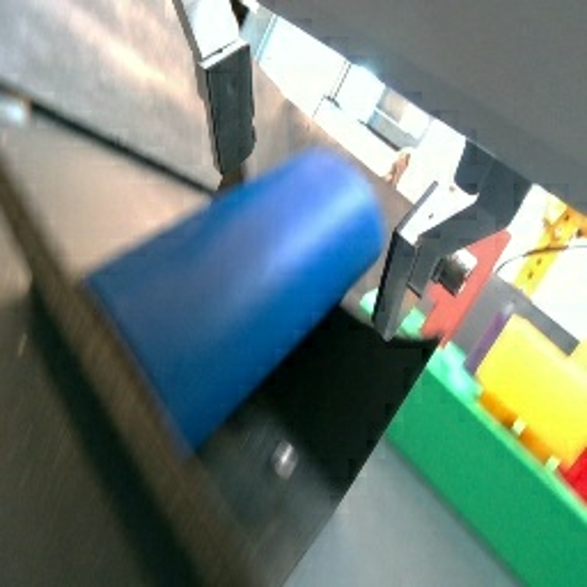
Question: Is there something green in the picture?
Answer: Yes, there is.

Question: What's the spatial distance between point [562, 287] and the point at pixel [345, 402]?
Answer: ~2.537 meters

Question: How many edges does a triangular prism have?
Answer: A triangular prism has nine edges.

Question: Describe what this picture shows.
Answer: A tilted, slightly blurry view shows a smooth blue cylinder in a dark holder between two gripper fingers, with colourful plastic-looking pieces off to the right.

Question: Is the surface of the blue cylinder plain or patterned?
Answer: Plain, solid blue

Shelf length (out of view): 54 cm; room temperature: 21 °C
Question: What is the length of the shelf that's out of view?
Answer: 54 cm

